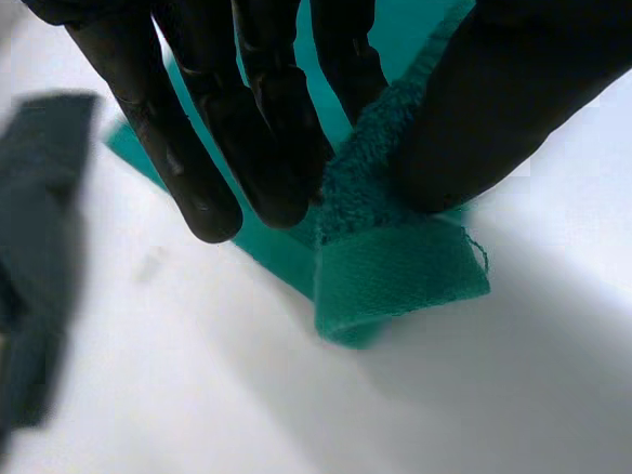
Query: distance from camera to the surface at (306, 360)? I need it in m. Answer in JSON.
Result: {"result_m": 0.20}
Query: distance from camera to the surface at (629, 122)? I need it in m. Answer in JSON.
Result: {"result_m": 0.19}
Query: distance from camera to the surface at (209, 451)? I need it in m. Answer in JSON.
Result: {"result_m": 0.20}
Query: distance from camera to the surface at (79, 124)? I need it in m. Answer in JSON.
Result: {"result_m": 0.36}
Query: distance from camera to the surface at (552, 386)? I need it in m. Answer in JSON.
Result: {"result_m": 0.16}
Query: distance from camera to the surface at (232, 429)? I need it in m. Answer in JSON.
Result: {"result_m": 0.20}
